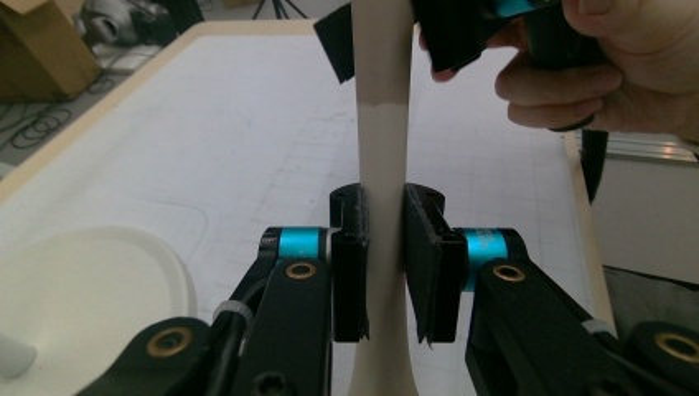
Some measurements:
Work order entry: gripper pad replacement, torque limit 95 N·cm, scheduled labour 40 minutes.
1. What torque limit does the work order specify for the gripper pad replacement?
The work order specifies a torque limit of 95 N·cm.
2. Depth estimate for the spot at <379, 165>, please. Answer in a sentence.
That's 92 mm.
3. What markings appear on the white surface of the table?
Faint grid-like lines
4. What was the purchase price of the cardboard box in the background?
The price of the cardboard box cannot be determined from the photo.
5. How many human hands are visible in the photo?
One human hand is visible.
